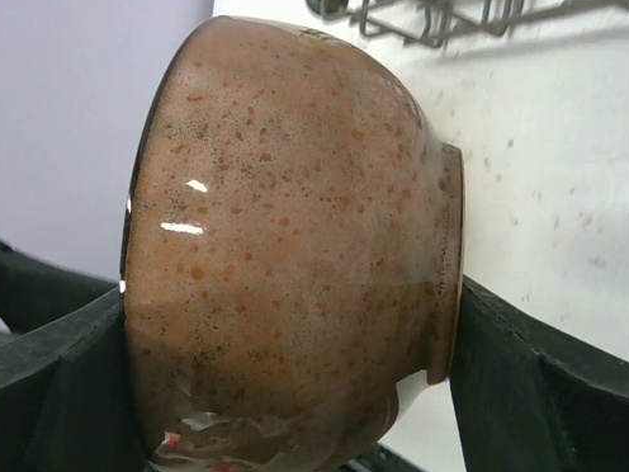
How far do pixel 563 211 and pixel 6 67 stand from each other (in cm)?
65.3

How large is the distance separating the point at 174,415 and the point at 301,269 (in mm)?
37

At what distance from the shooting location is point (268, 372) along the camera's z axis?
102 millimetres

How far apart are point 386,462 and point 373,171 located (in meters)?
0.357

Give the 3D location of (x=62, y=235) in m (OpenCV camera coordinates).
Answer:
(-0.327, -0.001, 0.714)

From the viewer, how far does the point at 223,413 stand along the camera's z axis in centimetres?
10.5

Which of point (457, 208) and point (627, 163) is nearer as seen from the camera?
point (457, 208)

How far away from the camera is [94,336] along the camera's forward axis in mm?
95

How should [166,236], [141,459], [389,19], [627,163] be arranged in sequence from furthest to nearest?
1. [389,19]
2. [627,163]
3. [141,459]
4. [166,236]

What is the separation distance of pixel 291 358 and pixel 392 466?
13.55 inches

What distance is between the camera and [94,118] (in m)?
0.720

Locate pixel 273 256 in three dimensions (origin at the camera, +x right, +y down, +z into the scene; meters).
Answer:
(-0.007, 0.004, 0.100)

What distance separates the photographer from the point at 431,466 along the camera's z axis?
37.2 cm

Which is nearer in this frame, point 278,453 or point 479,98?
point 278,453

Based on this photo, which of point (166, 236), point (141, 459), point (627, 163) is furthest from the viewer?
point (627, 163)

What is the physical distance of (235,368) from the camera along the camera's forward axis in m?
0.101

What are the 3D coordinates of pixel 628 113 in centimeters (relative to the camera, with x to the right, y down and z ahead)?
(16.4, -6.4, 28.2)

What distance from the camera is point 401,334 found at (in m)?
0.111

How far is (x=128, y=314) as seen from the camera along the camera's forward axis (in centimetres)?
10.7

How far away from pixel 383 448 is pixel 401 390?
32.5 cm

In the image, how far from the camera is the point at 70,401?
8.6 centimetres

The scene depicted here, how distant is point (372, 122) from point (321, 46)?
0.075 ft

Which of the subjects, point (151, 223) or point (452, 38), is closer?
point (151, 223)
